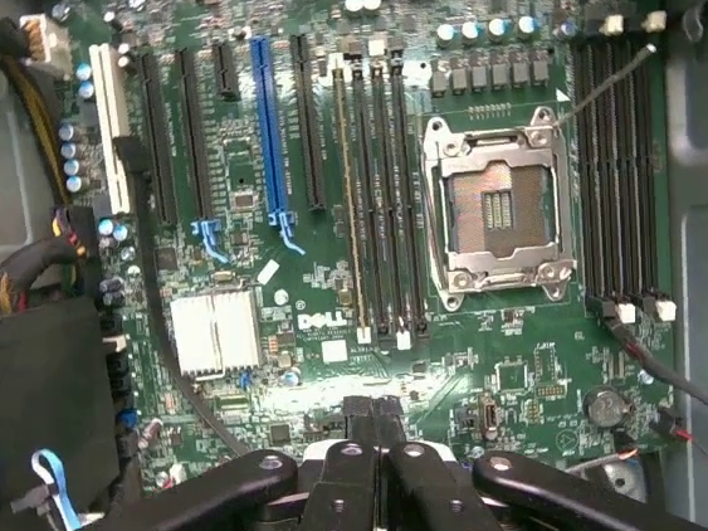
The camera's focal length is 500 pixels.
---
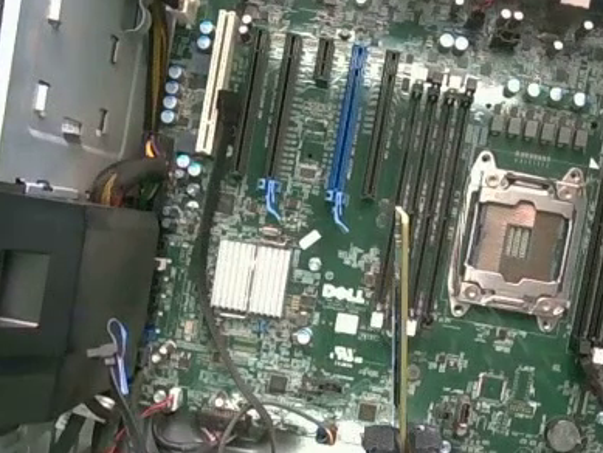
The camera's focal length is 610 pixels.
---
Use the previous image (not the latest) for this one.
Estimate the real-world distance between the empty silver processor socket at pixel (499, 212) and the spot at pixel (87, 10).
Approximately 24.8 centimetres.
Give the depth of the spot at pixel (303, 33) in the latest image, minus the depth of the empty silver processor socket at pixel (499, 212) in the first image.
12.0 centimetres.
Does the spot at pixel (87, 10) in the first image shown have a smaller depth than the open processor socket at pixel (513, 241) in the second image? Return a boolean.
True
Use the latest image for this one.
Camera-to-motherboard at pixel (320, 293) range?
Approximately 38.6 centimetres.
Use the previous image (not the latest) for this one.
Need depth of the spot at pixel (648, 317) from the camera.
Approximately 27.7 centimetres.
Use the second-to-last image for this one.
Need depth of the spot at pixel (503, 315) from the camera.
Approximately 27.6 centimetres.
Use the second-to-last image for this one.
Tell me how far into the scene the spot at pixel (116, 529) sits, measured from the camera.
Approximately 7.7 centimetres.
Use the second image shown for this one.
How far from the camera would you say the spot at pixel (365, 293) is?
Approximately 38.3 centimetres.
